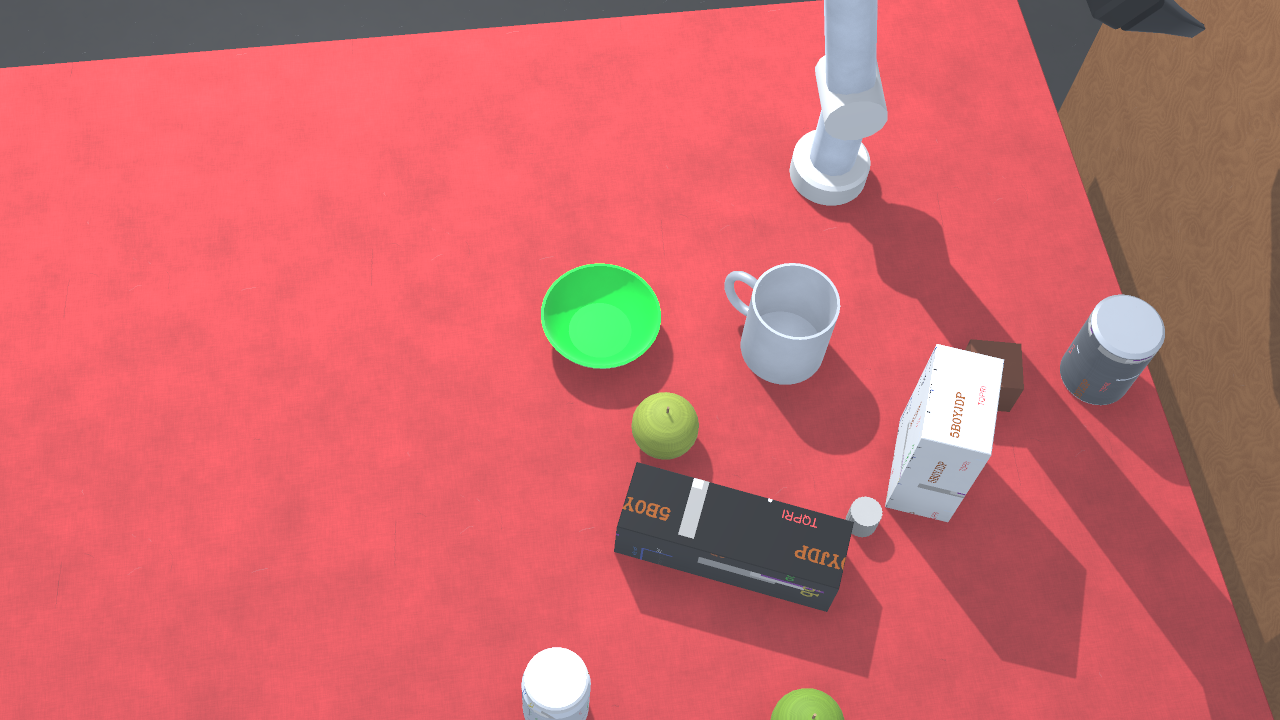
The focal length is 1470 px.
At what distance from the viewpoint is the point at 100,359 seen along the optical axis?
150.2 centimetres

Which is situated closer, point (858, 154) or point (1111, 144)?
point (858, 154)

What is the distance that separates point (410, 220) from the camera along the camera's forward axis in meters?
1.603

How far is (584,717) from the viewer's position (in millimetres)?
1333

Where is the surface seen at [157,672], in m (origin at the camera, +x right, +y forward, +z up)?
(-0.444, 1.355, -0.288)

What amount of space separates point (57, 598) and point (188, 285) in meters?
0.352

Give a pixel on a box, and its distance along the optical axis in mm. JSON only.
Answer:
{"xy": [945, 433], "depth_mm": 1334}

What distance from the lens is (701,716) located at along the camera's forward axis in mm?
1364

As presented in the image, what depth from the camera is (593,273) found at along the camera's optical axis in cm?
155.1

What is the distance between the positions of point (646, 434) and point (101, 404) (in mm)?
549

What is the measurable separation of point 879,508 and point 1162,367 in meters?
0.623

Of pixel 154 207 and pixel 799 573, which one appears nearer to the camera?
pixel 799 573

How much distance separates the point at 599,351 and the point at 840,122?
34.3 centimetres

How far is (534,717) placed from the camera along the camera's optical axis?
1297mm

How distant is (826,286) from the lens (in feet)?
4.891

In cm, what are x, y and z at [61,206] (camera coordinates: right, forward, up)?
(-62.3, 158.6, 16.5)

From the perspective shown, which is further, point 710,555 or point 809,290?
point 809,290

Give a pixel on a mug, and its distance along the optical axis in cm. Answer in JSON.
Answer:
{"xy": [790, 313], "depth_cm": 157.0}

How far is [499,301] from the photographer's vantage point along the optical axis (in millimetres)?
1561
